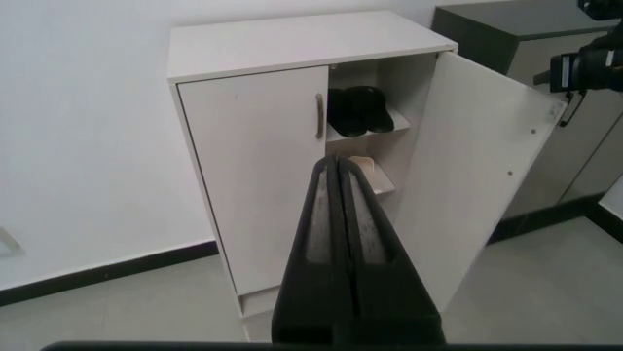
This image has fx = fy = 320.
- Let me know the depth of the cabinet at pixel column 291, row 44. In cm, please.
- approximately 51.6 centimeters
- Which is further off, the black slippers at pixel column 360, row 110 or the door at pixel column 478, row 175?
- the black slippers
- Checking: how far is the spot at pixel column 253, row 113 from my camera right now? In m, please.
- approximately 0.490 meters
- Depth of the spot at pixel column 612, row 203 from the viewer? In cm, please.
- approximately 118.4 centimeters
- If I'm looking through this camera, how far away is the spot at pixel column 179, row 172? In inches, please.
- approximately 32.6 inches
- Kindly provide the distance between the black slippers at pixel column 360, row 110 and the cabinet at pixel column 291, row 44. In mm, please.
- approximately 257 millimeters
